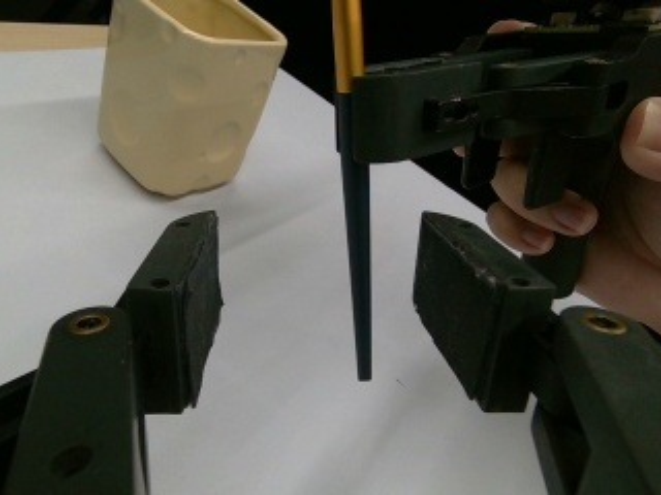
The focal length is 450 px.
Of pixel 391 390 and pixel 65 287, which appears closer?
pixel 65 287

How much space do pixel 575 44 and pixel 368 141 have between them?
90 mm

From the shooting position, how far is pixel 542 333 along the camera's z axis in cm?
8.2

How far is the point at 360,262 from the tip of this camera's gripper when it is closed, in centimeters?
3.4

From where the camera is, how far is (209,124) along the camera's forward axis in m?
0.26

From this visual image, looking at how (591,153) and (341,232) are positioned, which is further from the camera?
(341,232)

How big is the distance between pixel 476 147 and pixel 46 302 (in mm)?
201

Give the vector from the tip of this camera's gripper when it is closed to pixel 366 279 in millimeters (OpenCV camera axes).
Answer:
(13, 3, 37)

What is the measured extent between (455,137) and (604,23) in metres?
0.09

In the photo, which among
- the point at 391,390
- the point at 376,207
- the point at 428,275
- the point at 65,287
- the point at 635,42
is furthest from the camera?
the point at 376,207

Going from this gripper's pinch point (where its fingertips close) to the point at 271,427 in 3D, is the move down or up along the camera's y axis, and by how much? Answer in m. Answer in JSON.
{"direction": "down", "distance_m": 0.076}

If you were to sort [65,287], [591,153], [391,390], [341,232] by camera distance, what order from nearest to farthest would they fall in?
[591,153]
[65,287]
[391,390]
[341,232]

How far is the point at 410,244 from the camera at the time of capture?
376 millimetres

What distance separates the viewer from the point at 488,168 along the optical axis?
191 mm

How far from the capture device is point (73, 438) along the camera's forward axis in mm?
50

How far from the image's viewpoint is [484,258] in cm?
9.0

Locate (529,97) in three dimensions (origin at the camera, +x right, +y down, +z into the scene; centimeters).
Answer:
(5.6, -4.2, 13.2)

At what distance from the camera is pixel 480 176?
0.626ft

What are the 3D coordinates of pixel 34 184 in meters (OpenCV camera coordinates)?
(-0.172, -0.037, 0.245)

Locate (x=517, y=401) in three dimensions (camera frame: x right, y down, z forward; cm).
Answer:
(3.5, 2.9, 8.7)

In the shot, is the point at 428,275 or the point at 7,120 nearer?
the point at 428,275

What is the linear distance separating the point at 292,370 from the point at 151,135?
156mm

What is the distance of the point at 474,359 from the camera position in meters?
0.09

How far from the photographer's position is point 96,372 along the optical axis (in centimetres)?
6.1

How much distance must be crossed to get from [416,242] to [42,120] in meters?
0.29

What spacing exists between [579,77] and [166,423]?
0.635 ft

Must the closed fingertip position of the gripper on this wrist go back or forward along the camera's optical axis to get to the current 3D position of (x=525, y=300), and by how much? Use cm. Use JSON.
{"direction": "back", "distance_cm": 3.4}
